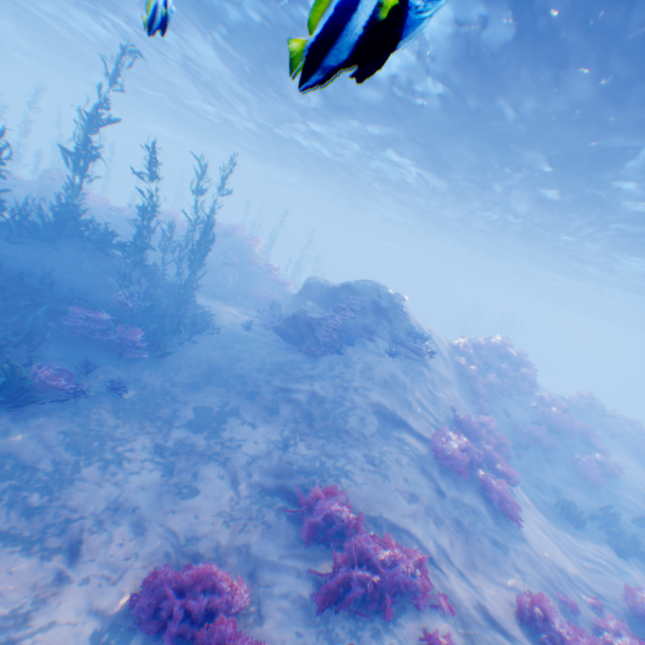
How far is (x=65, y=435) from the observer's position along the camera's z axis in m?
7.47

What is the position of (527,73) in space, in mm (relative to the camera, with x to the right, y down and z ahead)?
(6568, -7988, 10328)

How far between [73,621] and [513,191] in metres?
24.1

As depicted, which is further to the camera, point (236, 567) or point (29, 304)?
point (29, 304)

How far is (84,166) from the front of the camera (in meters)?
10.8

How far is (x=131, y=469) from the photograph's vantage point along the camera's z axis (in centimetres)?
746

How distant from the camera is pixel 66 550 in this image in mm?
5797

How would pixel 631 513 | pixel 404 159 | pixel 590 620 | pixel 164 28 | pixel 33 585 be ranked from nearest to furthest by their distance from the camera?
pixel 164 28 < pixel 33 585 < pixel 590 620 < pixel 631 513 < pixel 404 159

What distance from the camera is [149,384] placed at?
9.76 m

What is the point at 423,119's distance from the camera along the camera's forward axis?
607 inches

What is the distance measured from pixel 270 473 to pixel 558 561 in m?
8.64

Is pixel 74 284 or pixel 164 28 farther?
pixel 74 284

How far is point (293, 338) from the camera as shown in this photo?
14.3 meters

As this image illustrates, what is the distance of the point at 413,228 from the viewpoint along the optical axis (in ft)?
135

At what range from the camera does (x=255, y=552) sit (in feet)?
20.9

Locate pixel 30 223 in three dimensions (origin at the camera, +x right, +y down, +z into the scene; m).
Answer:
(-9.30, -3.16, 10.28)

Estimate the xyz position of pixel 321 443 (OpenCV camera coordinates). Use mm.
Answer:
(-14, 3483, 9250)

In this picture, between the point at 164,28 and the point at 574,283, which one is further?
the point at 574,283

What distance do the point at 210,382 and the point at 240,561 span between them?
18.6ft

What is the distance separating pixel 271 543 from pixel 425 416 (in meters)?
7.09

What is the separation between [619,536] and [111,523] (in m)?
17.4

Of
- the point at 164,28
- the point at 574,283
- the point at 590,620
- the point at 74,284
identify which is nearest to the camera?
the point at 164,28

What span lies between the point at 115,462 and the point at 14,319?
4.98 m
